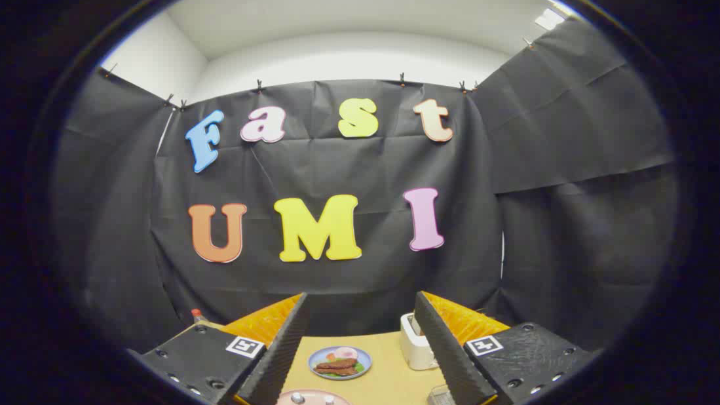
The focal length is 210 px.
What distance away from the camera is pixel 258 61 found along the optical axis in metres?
1.022

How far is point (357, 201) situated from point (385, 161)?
242 millimetres

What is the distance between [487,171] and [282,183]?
964mm

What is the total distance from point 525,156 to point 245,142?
4.239 feet

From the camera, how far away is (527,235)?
719 mm

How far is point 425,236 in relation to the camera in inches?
34.50

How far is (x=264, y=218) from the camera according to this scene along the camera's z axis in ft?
2.731

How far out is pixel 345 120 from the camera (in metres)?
0.937

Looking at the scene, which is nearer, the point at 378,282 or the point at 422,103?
the point at 378,282

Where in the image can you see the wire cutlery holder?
(441, 399)

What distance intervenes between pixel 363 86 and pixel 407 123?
13.73 inches

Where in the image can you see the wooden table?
[388, 381]

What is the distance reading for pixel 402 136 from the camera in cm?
93.8

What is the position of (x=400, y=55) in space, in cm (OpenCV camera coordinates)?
(25.9, -113.9, 106.1)

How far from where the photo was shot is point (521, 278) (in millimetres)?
711

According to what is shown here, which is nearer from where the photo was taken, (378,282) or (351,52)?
(378,282)

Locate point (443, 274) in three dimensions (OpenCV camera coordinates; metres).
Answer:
(0.386, 0.382, 0.873)

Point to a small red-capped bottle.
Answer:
(197,316)

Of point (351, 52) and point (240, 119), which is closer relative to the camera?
point (240, 119)

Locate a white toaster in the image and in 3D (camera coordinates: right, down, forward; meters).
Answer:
(416, 348), at (0.147, 0.454, 0.419)

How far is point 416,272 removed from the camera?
0.855 metres
